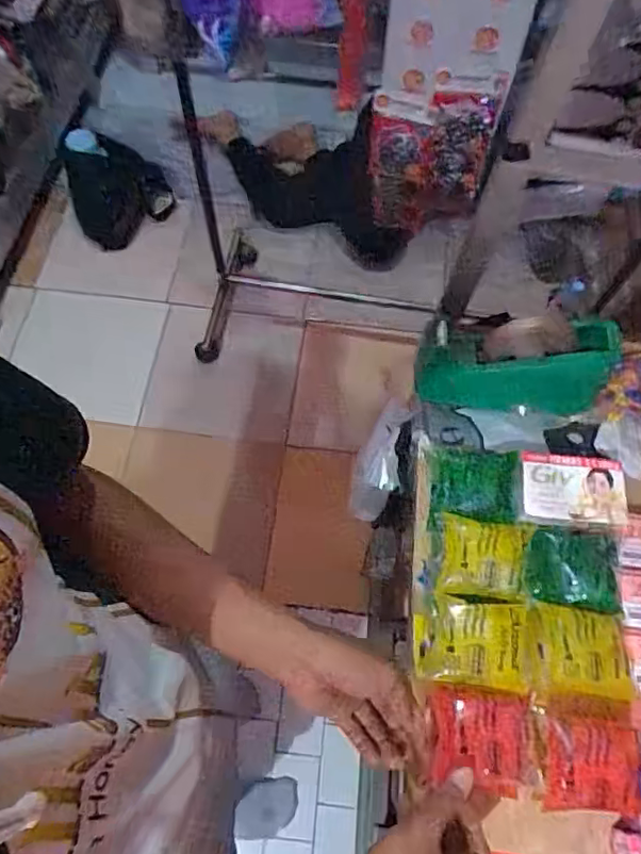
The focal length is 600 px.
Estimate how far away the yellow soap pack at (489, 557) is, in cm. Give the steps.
Opposite edges: (440, 553), (523, 565)
Real size ~ 8.0 cm
Size in the image = sqrt((523 - 440)**2 + (565 - 553)**2) = 84 px
Depth = focal length * real size / size in the image = 600 * 8.0 / 84 = 57.1 cm
